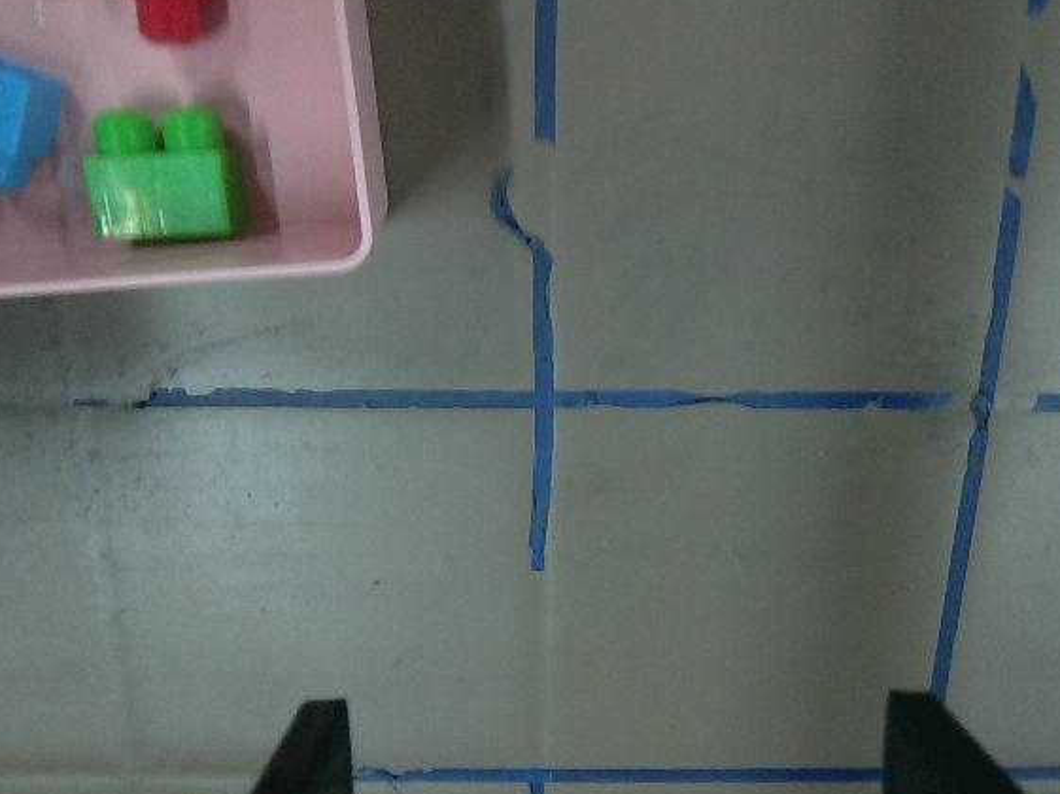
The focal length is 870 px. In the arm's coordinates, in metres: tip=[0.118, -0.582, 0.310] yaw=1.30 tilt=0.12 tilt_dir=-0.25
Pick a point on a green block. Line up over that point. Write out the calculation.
Green block: at (180, 191)
Where the gripper would land: (570, 382)
Error right in the picture ≈ -0.180 m
Error up in the picture ≈ 0.102 m
Picture right, in the arm's axes = (cos(yaw), sin(yaw)) = (cos(1.30), sin(1.30)) = (0.267, 0.964)
Picture up, in the arm's axes = (-sin(yaw), cos(yaw)) = (-0.964, 0.267)
Move = error right × picture right + error up × picture up = -0.180 × (0.267, 0.964) + 0.102 × (-0.964, 0.267) = (-0.146, -0.146) m
Goal = tip + move = (0.118, -0.582) + (-0.146, -0.146) = (-0.028, -0.728) m
Length of the move = √((-0.146)² + (-0.146)²) = 0.206 m
Lined up already (within 0.02 m)? 0.206 ≥ 0.02, so no
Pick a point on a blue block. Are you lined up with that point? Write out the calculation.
Blue block: at (0, 106)
Where the gripper would land: (570, 382)
Error right in the picture ≈ -0.256 m
Error up in the picture ≈ 0.141 m
Picture right, in the arm's axes = (cos(yaw), sin(yaw)) = (cos(1.30), sin(1.30)) = (0.267, 0.964)
Picture up, in the arm's axes = (-sin(yaw), cos(yaw)) = (-0.964, 0.267)
Move = error right × picture right + error up × picture up = -0.256 × (0.267, 0.964) + 0.141 × (-0.964, 0.267) = (-0.204, -0.209) m
Goal = tip + move = (0.118, -0.582) + (-0.204, -0.209) = (-0.086, -0.791) m
Length of the move = √((-0.204)² + (-0.209)²) = 0.292 m
Lined up (within 0.02 m)? 0.292 ≥ 0.02, so no
